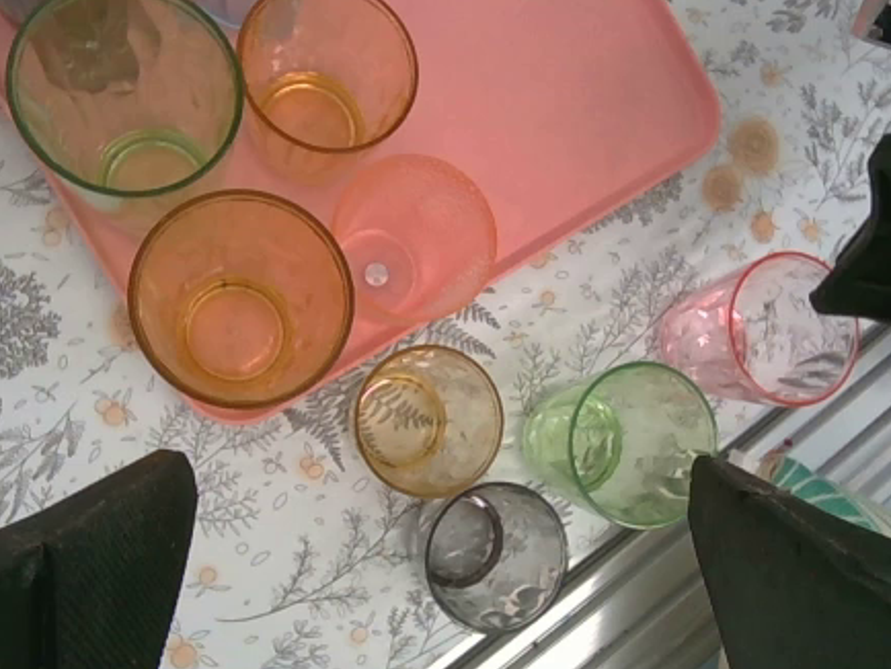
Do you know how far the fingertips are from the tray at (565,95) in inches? 15.9 inches.
